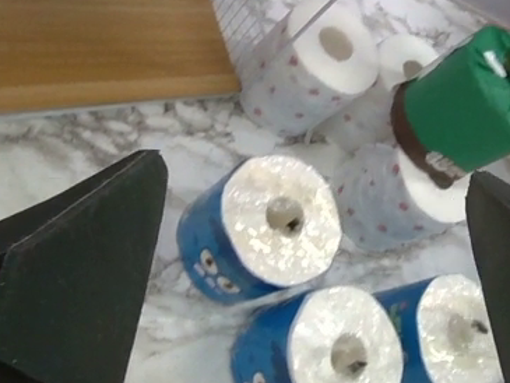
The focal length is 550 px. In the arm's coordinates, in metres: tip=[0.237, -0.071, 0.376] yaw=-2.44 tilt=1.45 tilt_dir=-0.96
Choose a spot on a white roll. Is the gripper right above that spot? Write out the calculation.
White roll: pixel (305, 83)
Going straight down, the gripper lands at: (46, 349)
Gap right in the picture ≈ 0.152 m
Gap up in the picture ≈ 0.237 m
Picture right, in the arm's axes = (cos(yaw), sin(yaw)) = (cos(-2.44), sin(-2.44)) = (-0.764, -0.645)
Picture up, in the arm's axes = (-sin(yaw), cos(yaw)) = (0.645, -0.764)
Move = gap right · picture right + gap up · picture up = 0.152 · (-0.764, -0.645) + 0.237 · (0.645, -0.764) = (0.037, -0.279) m
New position = tip + move = (0.237, -0.071) + (0.037, -0.279) = (0.274, -0.350) m
Length of the move = √(0.037² + (-0.279)²) = 0.281 m
Lined up (within 0.02 m)? 0.281 ≥ 0.02, so no
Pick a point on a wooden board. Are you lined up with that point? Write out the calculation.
Wooden board: pixel (18, 18)
Going straight down, the gripper lands at: (46, 349)
Gap right in the picture ≈ -0.090 m
Gap up in the picture ≈ 0.256 m
Picture right, in the arm's axes = (cos(yaw), sin(yaw)) = (cos(-2.44), sin(-2.44)) = (-0.764, -0.645)
Picture up, in the arm's axes = (-sin(yaw), cos(yaw)) = (0.645, -0.764)
Move = gap right · picture right + gap up · picture up = -0.090 · (-0.764, -0.645) + 0.256 · (0.645, -0.764) = (0.234, -0.138) m
New position = tip + move = (0.237, -0.071) + (0.234, -0.138) = (0.471, -0.209) m
Length of the move = √(0.234² + (-0.138)²) = 0.272 m
Lined up (within 0.02 m)? 0.272 ≥ 0.02, so no
